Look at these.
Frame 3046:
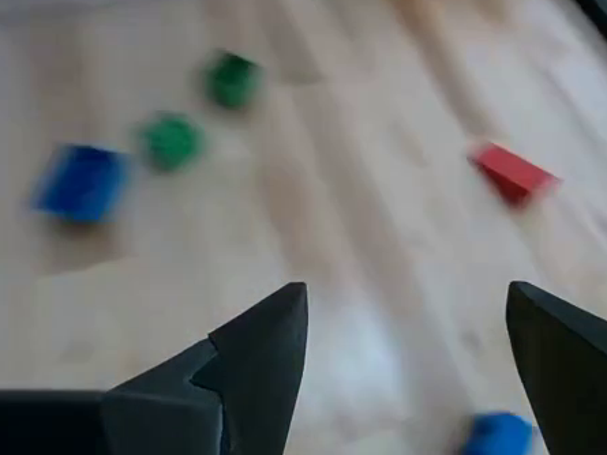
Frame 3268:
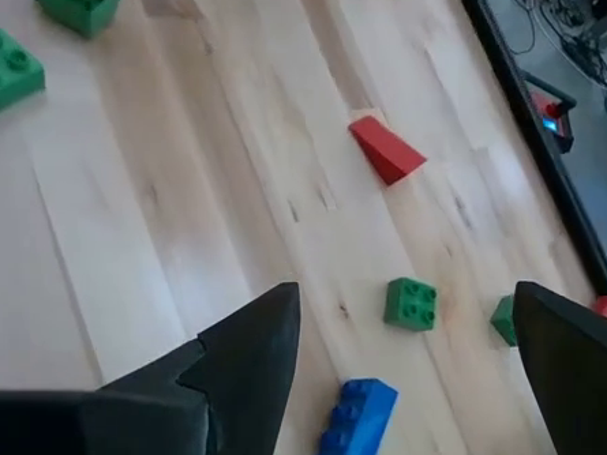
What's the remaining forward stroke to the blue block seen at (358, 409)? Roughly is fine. 0.11 m
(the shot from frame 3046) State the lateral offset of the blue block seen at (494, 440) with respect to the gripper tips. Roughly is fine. Right by 0.06 m
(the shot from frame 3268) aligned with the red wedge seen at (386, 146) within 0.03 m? Yes
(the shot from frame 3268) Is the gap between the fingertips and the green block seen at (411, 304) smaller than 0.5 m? Yes
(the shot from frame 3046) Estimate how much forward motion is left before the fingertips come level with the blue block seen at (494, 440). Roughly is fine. 0.08 m
